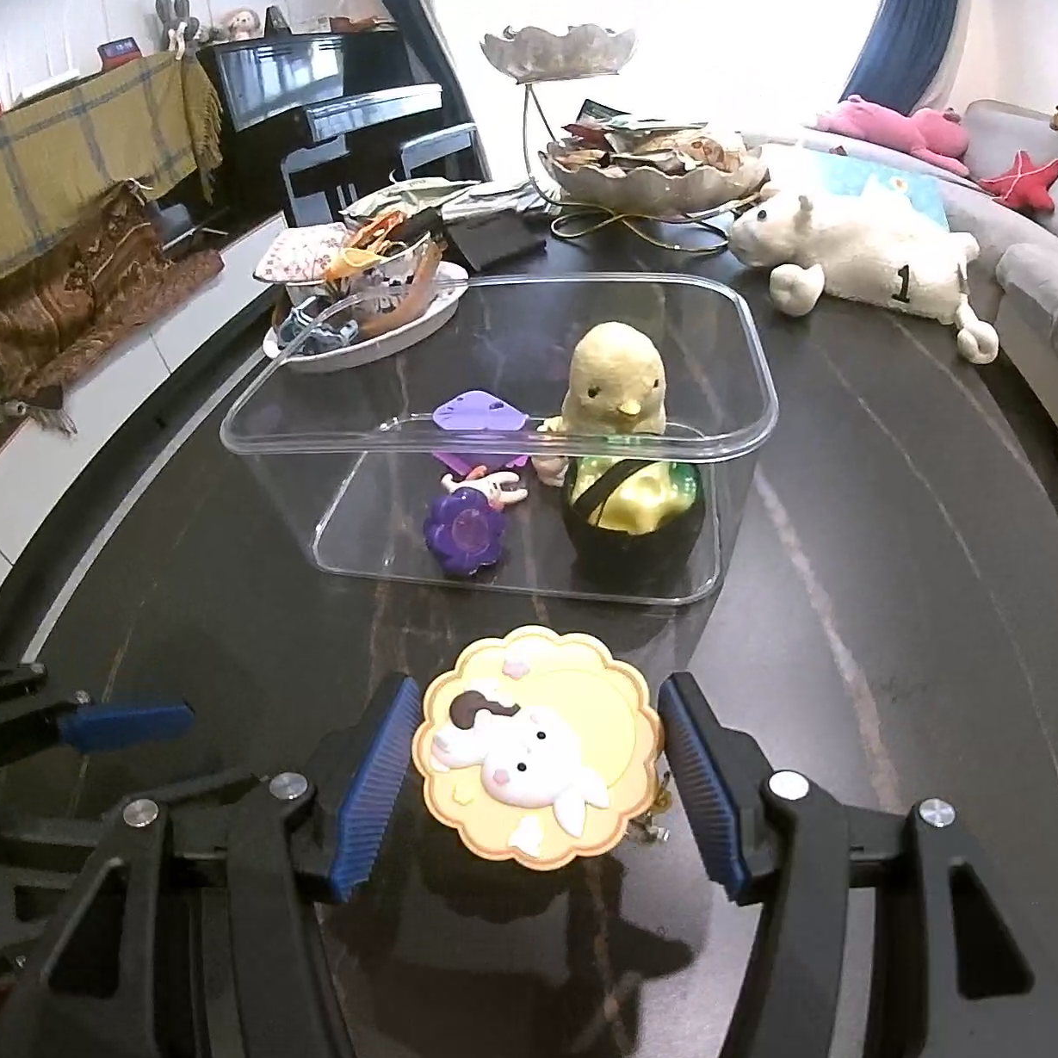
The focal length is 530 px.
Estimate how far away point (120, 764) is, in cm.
19.8
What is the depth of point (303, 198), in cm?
158.3
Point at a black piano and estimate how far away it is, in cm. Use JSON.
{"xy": [321, 113], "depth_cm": 114.6}
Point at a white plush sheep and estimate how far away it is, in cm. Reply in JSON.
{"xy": [871, 249], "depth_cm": 37.1}
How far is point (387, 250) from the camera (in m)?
0.419
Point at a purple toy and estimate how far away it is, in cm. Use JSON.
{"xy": [465, 529], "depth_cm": 23.8}
